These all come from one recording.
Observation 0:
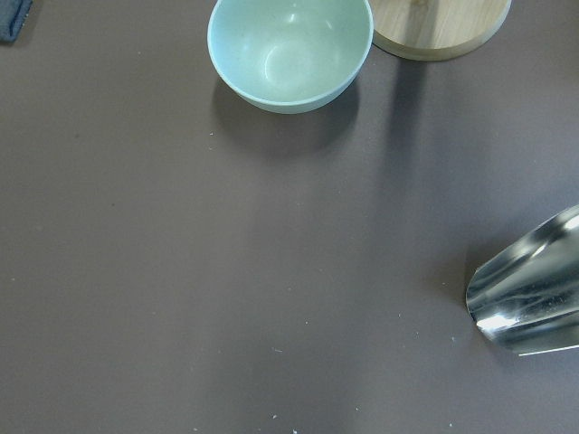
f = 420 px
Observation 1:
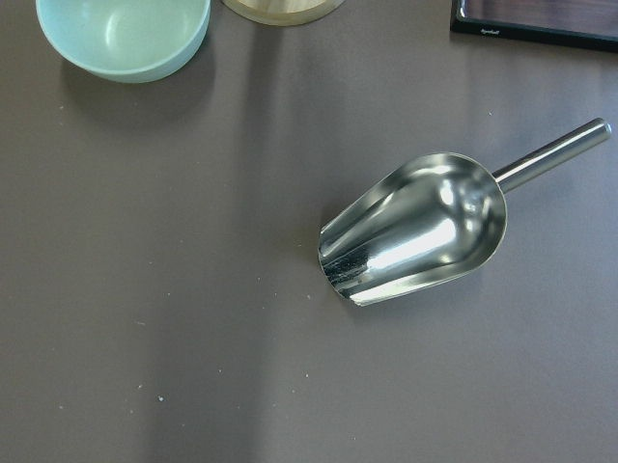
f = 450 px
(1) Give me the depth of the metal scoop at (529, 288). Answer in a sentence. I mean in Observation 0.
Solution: The distance between the camera and the metal scoop at (529, 288) comes out to 30.9 cm.
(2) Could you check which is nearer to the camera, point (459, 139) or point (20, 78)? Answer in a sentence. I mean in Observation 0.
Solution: Point (459, 139) and point (20, 78) differ in depth, and the closer of them is point (459, 139).
